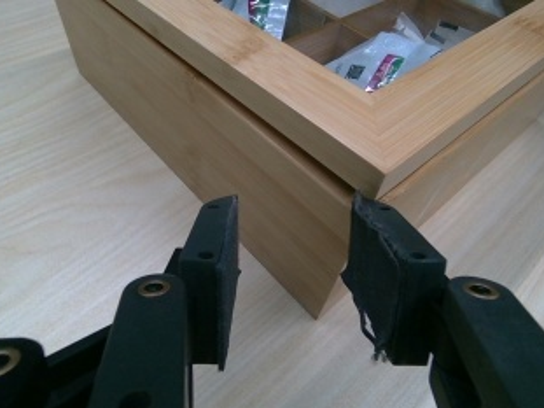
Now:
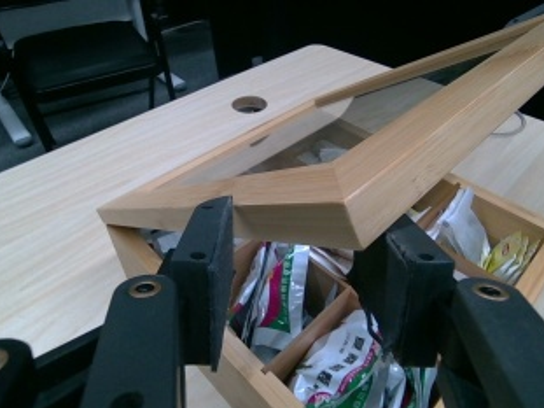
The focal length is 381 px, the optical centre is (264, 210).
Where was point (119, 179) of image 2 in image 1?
out of view
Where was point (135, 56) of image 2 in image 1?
out of view
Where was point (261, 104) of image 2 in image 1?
out of view
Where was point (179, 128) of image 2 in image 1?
out of view
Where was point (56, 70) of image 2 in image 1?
out of view
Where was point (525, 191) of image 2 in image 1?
out of view
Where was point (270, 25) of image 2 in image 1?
out of view
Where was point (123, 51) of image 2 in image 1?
out of view
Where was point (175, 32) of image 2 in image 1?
out of view
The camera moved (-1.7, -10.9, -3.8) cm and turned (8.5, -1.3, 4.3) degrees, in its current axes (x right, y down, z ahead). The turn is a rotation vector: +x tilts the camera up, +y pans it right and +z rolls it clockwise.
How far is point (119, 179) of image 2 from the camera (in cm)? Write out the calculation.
Same point in image 1: out of view, so can't triangulate
Depth by eye: about 41.6 cm
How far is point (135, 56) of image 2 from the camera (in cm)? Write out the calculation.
Same point in image 1: out of view, so can't triangulate
Depth by eye: about 118.0 cm
